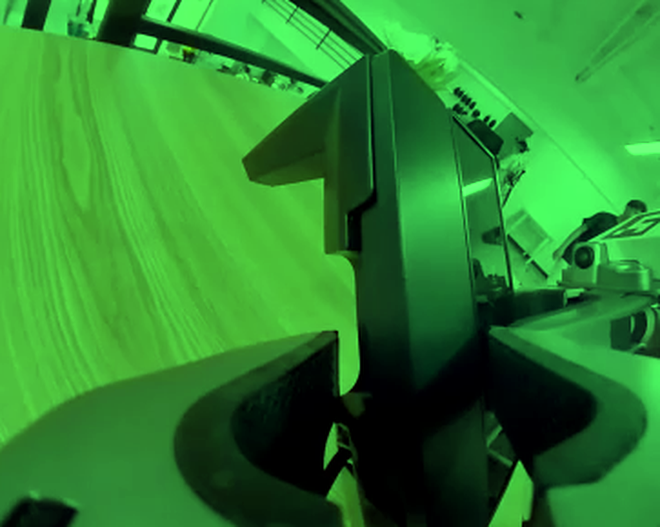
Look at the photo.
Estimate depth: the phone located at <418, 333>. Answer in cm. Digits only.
9.5
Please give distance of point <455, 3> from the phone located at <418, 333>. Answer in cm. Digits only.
612.0
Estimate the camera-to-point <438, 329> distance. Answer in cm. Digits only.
9.7
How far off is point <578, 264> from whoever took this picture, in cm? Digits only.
15.1
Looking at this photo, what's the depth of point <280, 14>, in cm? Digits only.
454.0
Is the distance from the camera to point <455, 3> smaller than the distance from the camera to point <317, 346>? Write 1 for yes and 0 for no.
0
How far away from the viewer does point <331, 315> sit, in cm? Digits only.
28.6
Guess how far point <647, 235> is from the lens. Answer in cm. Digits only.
10.0
